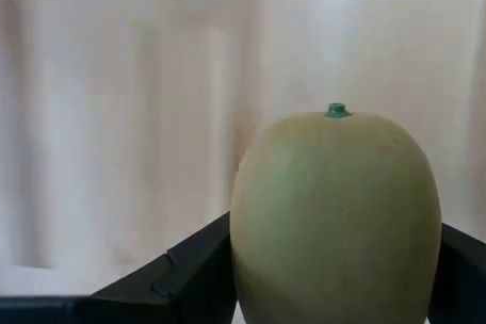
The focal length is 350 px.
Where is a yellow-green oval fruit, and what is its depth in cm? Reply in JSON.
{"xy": [336, 219], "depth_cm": 7.3}
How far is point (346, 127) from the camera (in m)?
0.080
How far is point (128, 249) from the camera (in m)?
0.162
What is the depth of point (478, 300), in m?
0.067
